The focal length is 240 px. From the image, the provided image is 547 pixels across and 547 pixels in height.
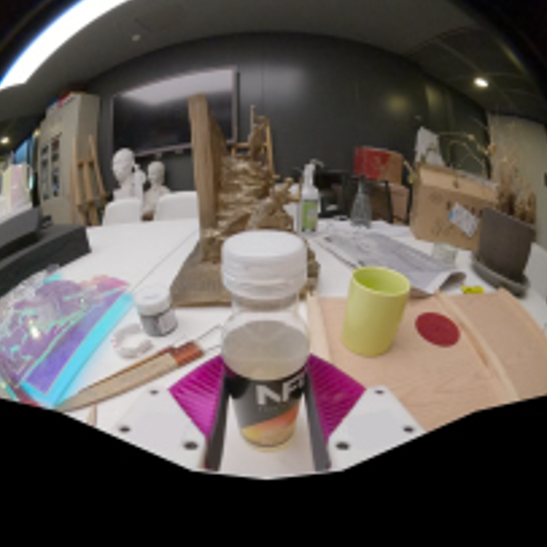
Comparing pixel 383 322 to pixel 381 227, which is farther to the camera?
pixel 381 227

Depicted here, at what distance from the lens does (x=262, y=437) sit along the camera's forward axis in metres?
0.138

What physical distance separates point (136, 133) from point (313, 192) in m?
2.344

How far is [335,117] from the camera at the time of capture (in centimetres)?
194.1

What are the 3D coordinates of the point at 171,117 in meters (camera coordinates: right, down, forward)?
(-1.040, -1.587, 1.833)

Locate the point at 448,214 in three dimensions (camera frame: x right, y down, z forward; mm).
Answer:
(652, -212, 668)

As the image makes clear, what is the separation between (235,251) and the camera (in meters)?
0.087

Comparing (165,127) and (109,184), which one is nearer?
(165,127)

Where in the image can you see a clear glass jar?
[265,330]

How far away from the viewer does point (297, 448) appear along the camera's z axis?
169mm

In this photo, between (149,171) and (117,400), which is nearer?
(117,400)

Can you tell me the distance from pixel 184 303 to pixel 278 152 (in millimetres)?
2129

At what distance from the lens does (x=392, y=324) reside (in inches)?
10.02

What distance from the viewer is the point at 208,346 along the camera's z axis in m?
0.302

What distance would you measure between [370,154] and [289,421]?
210.9 cm

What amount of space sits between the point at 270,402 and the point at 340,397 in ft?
0.124

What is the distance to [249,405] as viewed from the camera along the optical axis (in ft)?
0.382

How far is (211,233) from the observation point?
462mm
